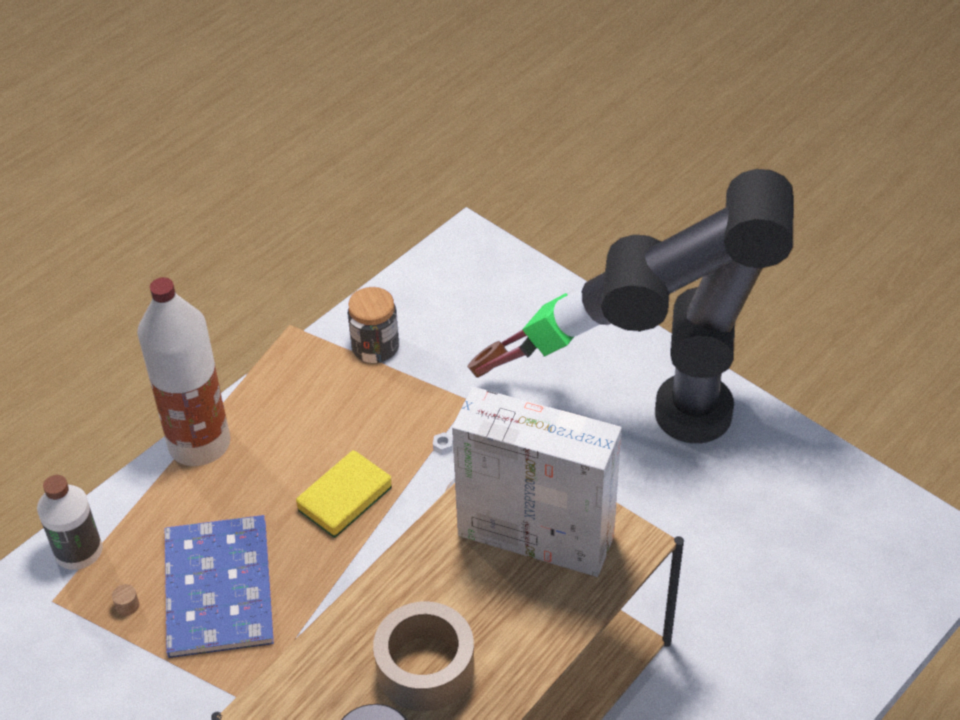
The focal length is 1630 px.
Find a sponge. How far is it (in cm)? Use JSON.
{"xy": [344, 493], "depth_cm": 217.2}
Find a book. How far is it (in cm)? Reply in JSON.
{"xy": [217, 586], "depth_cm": 209.2}
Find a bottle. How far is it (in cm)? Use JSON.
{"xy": [183, 377], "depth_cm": 210.5}
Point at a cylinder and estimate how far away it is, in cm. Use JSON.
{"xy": [125, 599], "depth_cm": 206.6}
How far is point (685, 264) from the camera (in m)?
1.990
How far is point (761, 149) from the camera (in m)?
4.062
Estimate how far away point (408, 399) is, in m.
2.313
